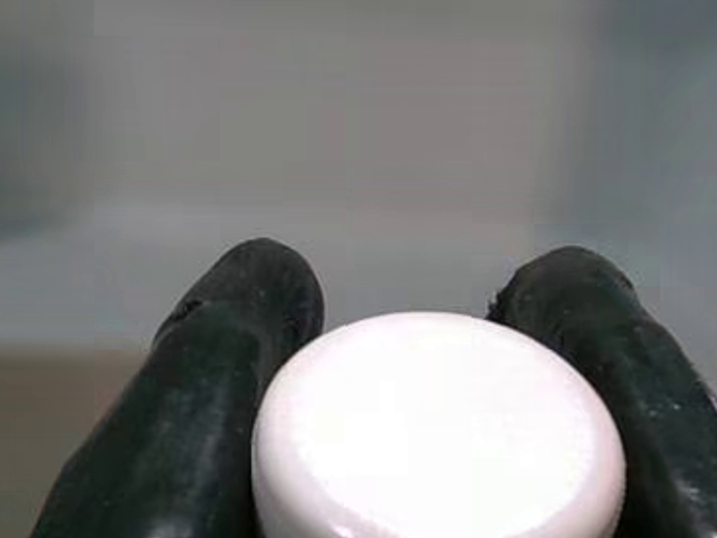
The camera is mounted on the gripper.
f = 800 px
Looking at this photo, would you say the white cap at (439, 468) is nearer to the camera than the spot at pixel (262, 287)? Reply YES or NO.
YES
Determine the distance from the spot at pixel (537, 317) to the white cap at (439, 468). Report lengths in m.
0.029 m
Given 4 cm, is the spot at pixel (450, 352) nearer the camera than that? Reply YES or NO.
NO
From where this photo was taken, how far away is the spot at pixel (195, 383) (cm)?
6.5 cm
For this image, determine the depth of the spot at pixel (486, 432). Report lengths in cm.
6.1 cm
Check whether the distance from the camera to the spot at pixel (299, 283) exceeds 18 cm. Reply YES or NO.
NO
